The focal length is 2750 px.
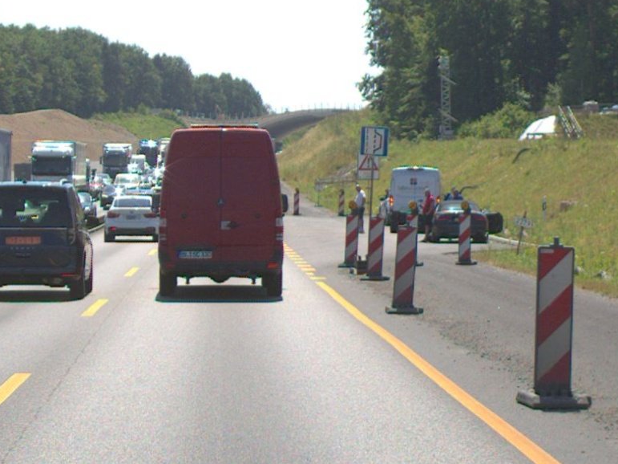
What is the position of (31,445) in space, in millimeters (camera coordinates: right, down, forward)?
(-1750, 1335, 17281)

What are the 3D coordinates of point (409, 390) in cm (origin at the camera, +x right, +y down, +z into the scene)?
(82, 129, 2254)

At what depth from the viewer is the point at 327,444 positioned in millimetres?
17522

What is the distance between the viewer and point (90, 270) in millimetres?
40702

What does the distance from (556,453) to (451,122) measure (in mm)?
38900

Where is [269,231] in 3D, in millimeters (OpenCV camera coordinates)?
(-601, -5, 41747)

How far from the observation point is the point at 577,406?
2051cm

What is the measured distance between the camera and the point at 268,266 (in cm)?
4177

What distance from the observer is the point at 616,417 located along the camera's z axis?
783 inches

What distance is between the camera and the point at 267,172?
41.8 meters

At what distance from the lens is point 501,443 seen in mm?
17957

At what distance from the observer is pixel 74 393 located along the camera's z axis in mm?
21939

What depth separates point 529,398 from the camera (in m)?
22.0
